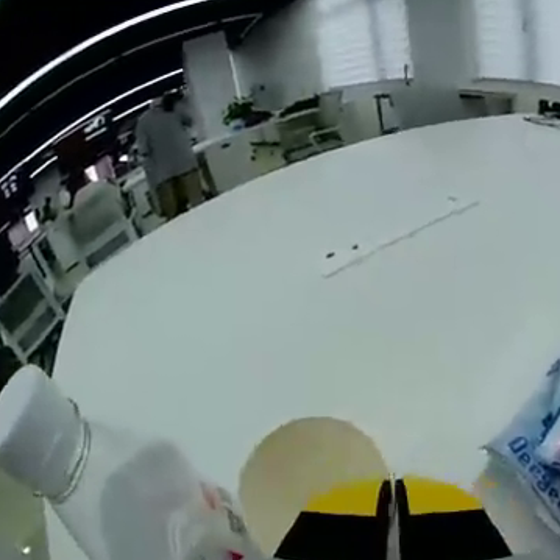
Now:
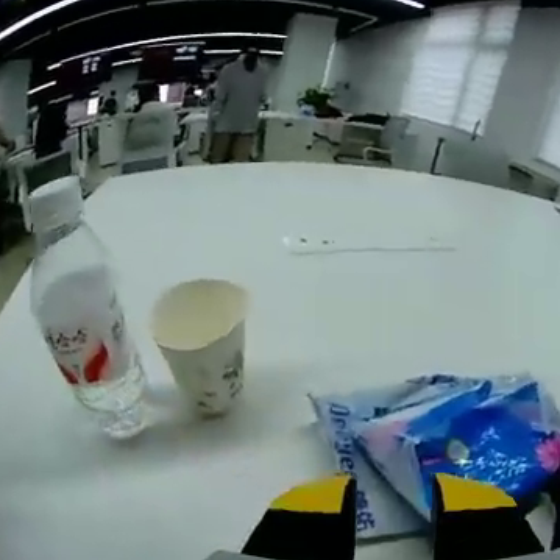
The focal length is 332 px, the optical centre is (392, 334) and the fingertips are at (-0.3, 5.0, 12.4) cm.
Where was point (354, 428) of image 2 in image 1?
[543, 455]
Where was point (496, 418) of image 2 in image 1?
out of view
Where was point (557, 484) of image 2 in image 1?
out of view
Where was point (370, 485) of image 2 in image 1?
out of view
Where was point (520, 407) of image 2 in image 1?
out of view
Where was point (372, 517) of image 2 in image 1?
out of view
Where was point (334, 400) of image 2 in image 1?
[508, 437]
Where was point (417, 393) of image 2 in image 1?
out of view
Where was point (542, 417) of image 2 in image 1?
out of view
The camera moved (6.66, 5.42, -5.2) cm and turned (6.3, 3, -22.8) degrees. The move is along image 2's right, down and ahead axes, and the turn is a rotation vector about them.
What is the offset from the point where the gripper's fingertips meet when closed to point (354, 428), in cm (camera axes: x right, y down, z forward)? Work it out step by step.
Same point in image 1: (543, 455)
Lens distortion: too large to triangulate
Depth by eye ≈ 22.2 cm
Right of the camera ≈ -2.6 cm
Down from the camera ≈ 6.5 cm
From the fingertips = (right, down, depth) - fingertips = (-2.6, 6.5, 22.2) - (-0.3, 5.0, 12.4) = (-2.3, 1.5, 9.8) cm
Would closing now pinch that exact spot? no
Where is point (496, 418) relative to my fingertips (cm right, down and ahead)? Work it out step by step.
Same point in image 1: out of view, so can't triangulate
Depth by eye ≈ 22.6 cm
Right of the camera ≈ 7.5 cm
Down from the camera ≈ 6.1 cm
From the fingertips = (right, down, depth) - fingertips = (7.5, 6.1, 22.6) - (-0.3, 5.0, 12.4) = (7.8, 1.1, 10.2) cm
Would closing now pinch that exact spot? no
